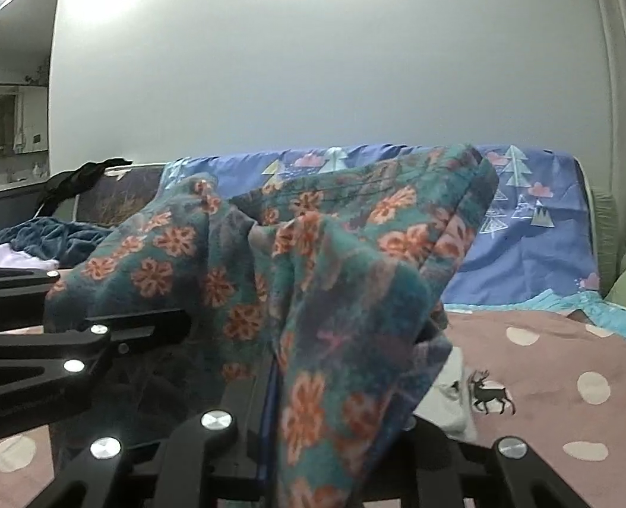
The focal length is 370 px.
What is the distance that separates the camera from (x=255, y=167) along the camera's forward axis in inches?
46.96

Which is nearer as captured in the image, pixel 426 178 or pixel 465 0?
pixel 426 178

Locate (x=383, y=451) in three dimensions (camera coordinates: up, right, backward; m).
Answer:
(-0.045, 0.016, -0.073)

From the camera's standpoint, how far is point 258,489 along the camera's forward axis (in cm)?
6.5

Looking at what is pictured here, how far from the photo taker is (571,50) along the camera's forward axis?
97.5 centimetres

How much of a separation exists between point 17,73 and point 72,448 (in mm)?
4139

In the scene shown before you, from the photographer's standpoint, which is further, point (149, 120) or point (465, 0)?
point (149, 120)

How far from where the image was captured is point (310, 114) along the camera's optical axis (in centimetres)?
121.5

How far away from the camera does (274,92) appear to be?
4.068ft

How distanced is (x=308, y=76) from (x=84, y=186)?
1.025m

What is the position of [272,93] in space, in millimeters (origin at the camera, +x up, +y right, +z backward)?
(588, -144, -1240)

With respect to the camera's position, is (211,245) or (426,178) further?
(211,245)

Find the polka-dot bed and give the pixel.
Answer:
(603,415)

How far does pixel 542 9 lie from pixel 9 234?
2202 mm

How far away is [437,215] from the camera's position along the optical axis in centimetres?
9.8

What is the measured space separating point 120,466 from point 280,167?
1.157 m

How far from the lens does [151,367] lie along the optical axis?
157mm

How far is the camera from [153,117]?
138.5cm
